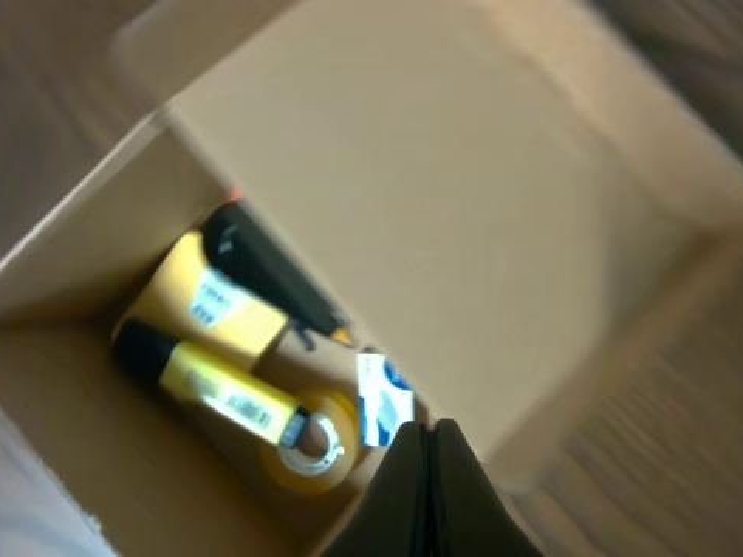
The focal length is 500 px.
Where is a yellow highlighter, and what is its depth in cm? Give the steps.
Position in the image: (169, 364)
Opposite edges: (200, 403), (221, 359)
Size in the image = sqrt((221 - 200)^2 + (403 - 359)^2) = 49 px
Actual size: about 2.7 cm
Depth = focal length * actual size / size in the image = 500 * 2.7 / 49 = 27.6 cm
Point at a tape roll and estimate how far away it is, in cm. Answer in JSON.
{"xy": [310, 474], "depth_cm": 27.7}
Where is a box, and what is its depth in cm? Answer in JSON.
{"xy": [475, 167], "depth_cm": 20.4}
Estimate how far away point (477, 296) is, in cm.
19.8
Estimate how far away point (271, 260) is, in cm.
25.4
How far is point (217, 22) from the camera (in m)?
0.197
